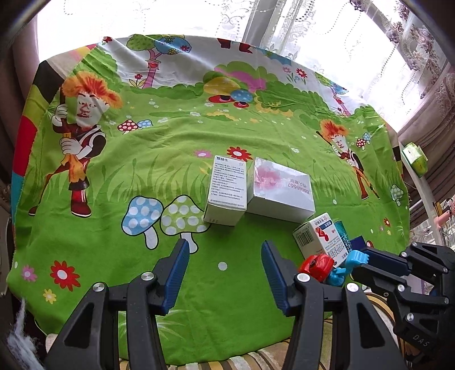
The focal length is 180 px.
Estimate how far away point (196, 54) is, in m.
0.33
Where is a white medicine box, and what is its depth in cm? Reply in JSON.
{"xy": [226, 199], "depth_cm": 17.4}
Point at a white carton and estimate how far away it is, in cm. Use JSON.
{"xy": [316, 236], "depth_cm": 17.8}
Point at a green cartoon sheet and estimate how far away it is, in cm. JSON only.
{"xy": [121, 138], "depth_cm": 23.0}
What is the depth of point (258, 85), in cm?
38.9
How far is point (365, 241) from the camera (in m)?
0.24
